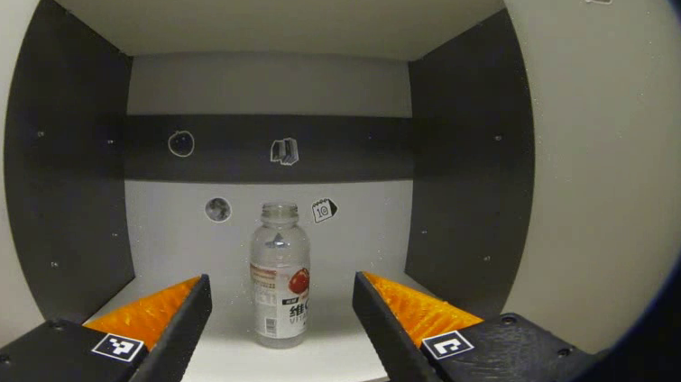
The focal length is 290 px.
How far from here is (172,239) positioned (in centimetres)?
38.2

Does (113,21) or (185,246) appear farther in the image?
(185,246)

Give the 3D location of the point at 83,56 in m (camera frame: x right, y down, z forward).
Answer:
(-0.289, -0.167, 0.194)

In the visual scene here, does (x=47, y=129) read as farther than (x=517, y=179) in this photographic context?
No

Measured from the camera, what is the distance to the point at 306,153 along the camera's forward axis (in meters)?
0.419

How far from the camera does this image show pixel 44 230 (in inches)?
6.34

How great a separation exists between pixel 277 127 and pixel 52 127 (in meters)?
0.300

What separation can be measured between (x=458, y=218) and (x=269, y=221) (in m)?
0.246

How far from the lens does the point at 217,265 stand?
0.409m

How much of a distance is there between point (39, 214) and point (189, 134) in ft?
0.829

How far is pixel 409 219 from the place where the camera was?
49.4 centimetres

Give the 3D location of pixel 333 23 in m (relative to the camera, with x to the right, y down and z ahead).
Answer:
(0.001, -0.230, 0.298)

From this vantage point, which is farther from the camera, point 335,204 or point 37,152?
point 335,204

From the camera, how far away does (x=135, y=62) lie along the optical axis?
320 millimetres

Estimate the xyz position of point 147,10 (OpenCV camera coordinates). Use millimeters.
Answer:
(-200, -218, 198)

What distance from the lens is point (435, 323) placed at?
105 mm

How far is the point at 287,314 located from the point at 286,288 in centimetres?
4.2

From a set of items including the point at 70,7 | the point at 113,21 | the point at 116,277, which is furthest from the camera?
the point at 116,277

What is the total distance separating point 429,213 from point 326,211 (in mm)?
161

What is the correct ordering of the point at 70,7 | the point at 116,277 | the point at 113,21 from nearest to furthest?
1. the point at 70,7
2. the point at 113,21
3. the point at 116,277

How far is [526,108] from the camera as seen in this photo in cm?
23.6

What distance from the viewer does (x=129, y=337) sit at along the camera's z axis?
7.5cm

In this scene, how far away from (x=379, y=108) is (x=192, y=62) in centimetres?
30.6
